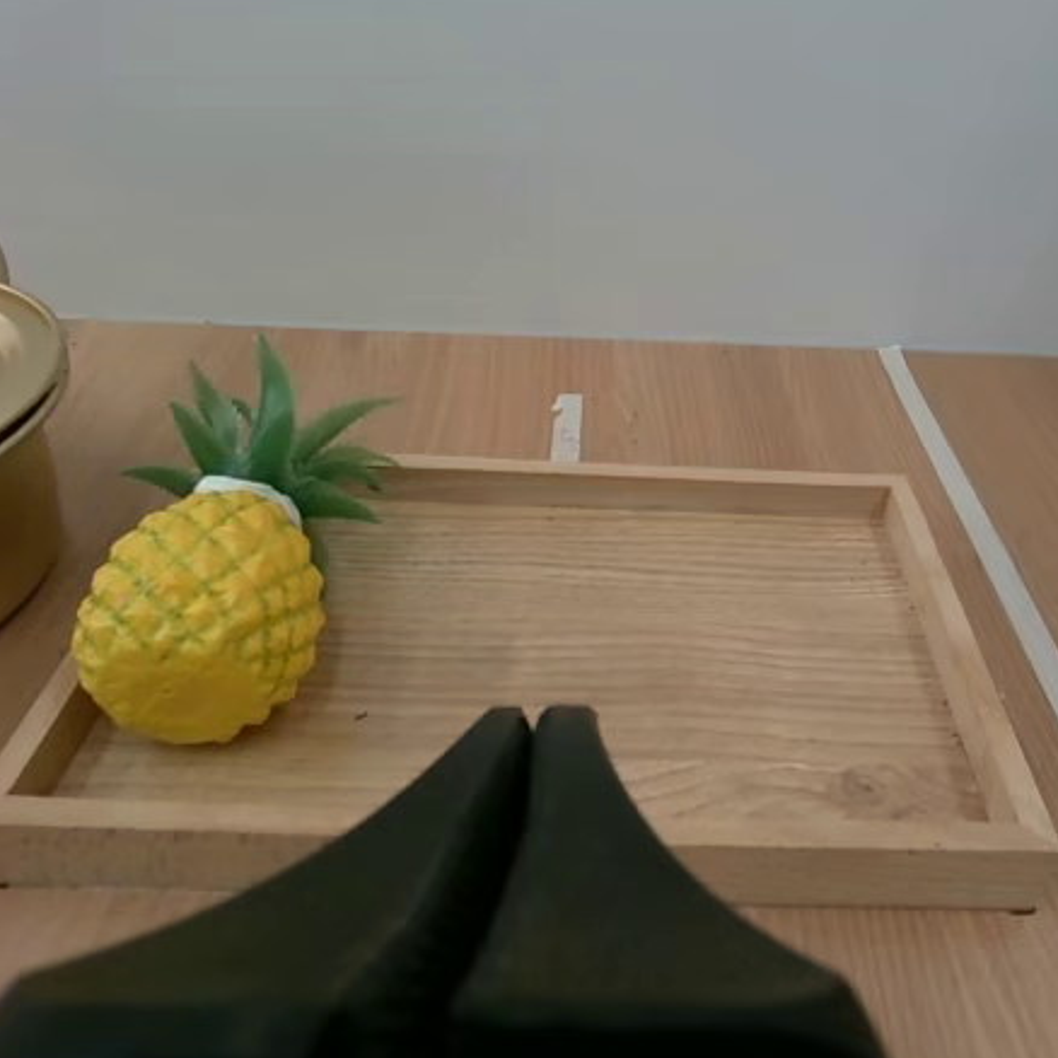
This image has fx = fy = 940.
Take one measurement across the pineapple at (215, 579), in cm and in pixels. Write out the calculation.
Real size ~ 10.9 cm
Edge pixels: (151, 735), (294, 392)
Size in pixels = sqrt((294 - 151)**2 + (735 - 392)**2) = 372 px
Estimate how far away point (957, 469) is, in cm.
39.7
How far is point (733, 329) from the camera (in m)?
0.48
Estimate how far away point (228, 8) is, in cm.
38.4
